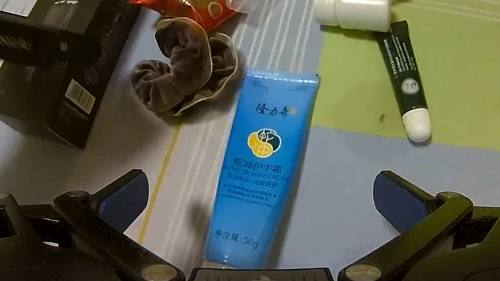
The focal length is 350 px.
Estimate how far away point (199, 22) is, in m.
0.221
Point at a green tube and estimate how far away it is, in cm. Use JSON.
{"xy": [401, 70], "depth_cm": 19.0}
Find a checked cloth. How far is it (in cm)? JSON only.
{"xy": [423, 66], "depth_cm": 20.2}
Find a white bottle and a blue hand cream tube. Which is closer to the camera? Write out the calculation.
White bottle: pixel (355, 7), depth ≈ 20.1 cm
Blue hand cream tube: pixel (261, 154), depth ≈ 18.1 cm
Comparison: 18.1 < 20.1
Closer: blue hand cream tube
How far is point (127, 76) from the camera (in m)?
0.238
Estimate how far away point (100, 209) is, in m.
0.092
